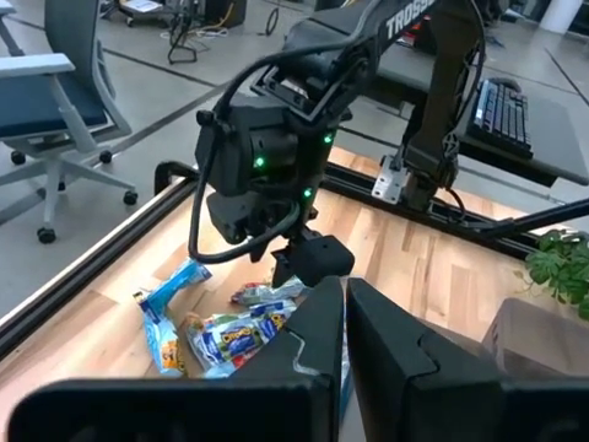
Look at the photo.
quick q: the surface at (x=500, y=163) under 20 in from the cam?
nope
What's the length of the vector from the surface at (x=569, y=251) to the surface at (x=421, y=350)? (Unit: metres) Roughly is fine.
approx. 0.66 m
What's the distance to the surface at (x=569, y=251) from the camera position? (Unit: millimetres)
approx. 590 mm
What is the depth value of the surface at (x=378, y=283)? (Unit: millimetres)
approx. 588 mm
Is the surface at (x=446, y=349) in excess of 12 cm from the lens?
nope
